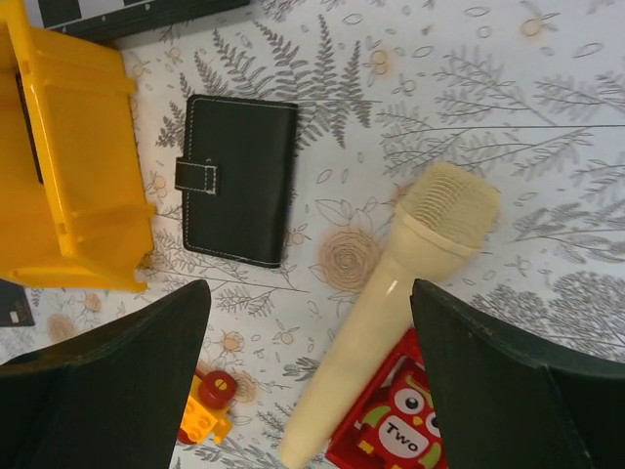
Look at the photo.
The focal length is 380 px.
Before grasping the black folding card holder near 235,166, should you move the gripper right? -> no
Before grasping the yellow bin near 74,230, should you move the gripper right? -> no
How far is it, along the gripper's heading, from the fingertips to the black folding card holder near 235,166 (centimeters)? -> To be level with the black folding card holder near 235,166, the gripper must still advance 11.1 cm.
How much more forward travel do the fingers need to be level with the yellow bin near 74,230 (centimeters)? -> The remaining forward travel before the fingers are even with the yellow bin near 74,230 is 6.6 cm.
